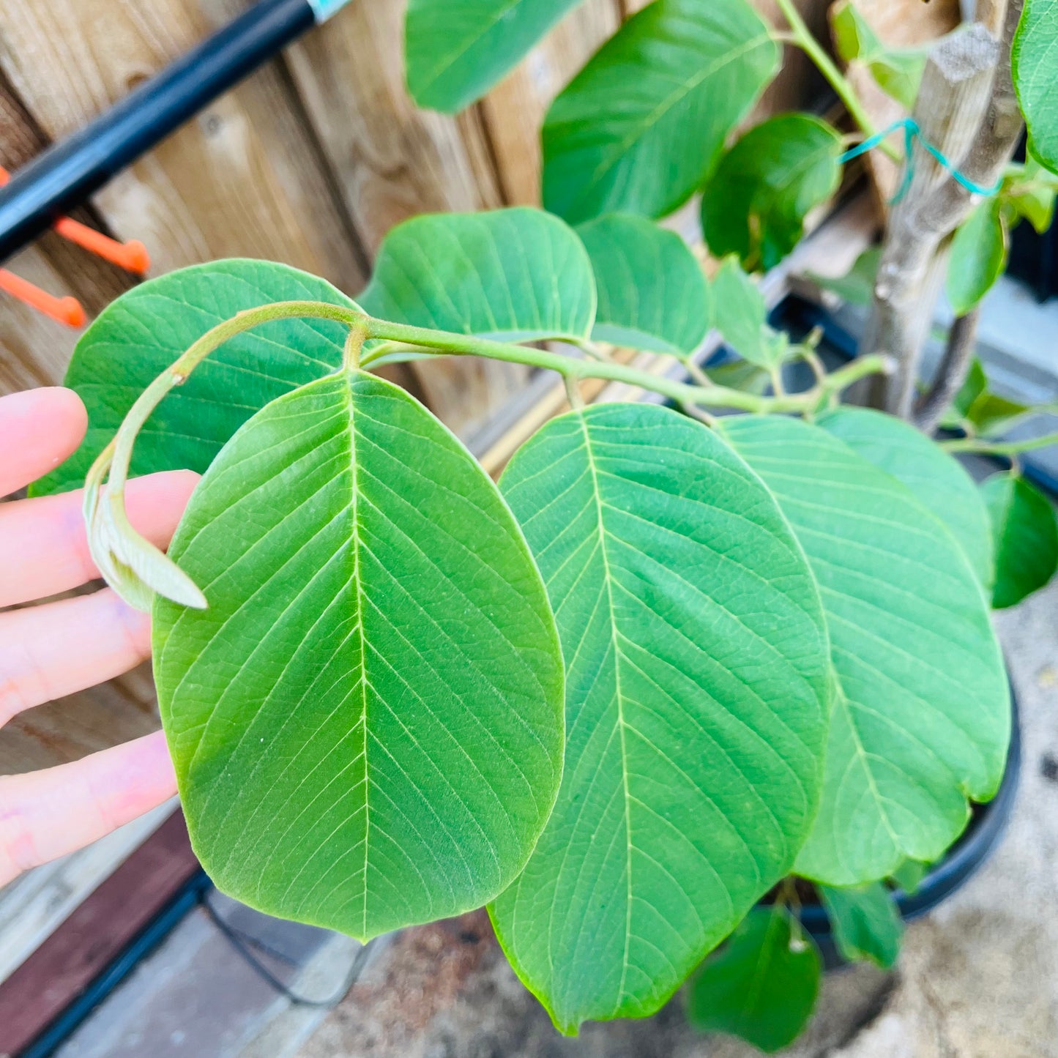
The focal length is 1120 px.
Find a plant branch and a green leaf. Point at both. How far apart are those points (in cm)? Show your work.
Plant branch: at (625, 373), depth ≈ 32.7 cm
Green leaf: at (660, 705), depth ≈ 30.6 cm
Difference across the image ≈ 9.4 cm
Depth difference = 32.7 - 30.6 = 2.1 cm
Distance = √(difference across the image² + depth difference²) = √(9.4² + 2.1²) = 9.6 cm
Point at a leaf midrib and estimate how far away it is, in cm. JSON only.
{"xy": [616, 691], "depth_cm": 30.6}
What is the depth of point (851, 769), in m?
0.354
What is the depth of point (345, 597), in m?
0.268
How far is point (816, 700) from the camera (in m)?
0.301
